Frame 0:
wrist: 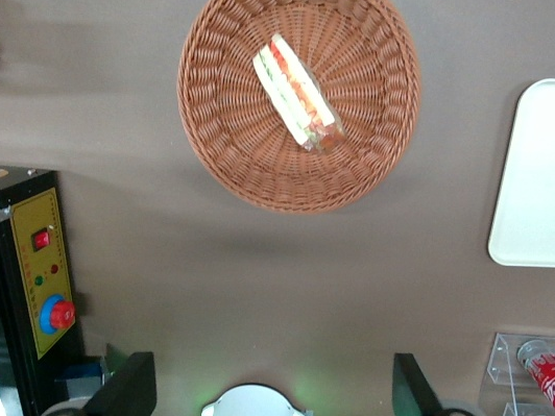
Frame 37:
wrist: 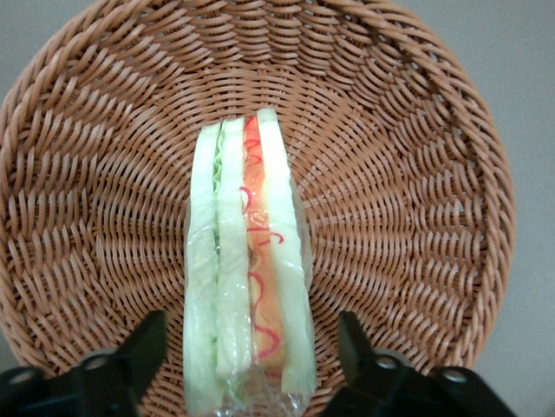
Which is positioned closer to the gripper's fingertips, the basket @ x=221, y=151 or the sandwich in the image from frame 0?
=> The sandwich.
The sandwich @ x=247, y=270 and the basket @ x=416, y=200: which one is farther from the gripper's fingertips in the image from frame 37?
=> The basket.
